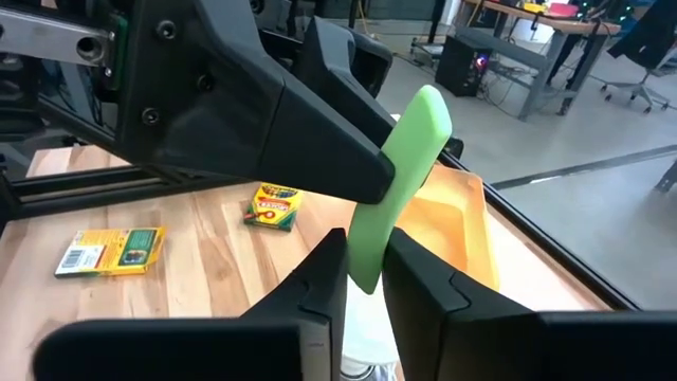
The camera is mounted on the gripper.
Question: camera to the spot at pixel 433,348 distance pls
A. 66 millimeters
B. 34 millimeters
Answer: A

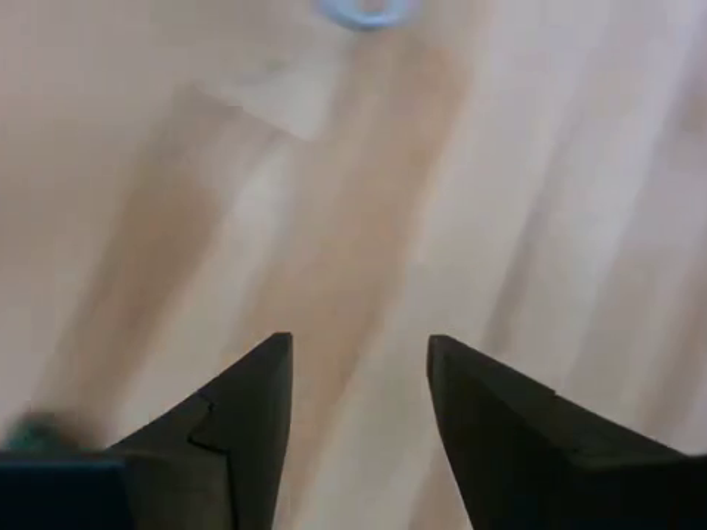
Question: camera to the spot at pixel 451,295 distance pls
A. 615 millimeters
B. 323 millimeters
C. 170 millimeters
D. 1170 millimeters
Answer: C

